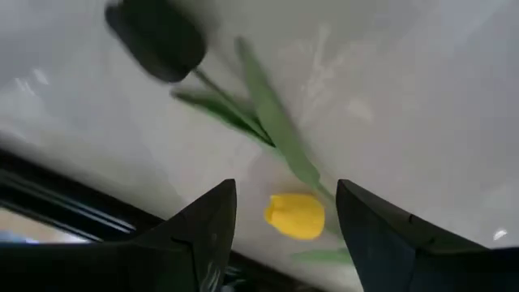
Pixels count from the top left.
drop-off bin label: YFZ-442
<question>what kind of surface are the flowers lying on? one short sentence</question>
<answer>they're lying on a pale greyish surface with some shiny reflections.</answer>
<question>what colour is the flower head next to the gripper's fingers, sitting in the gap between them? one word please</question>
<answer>yellow</answer>
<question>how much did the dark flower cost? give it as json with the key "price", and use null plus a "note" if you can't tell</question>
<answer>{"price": null, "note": "can't tell the price from the photo"}</answer>
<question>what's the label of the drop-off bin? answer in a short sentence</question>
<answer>the drop-off bin's label is YFZ-442.</answer>
<question>is the yellow tulip at (295, 215) thinner than 0.021 m across
Write 1 for yes and 0 for no.</question>
<answer>0</answer>
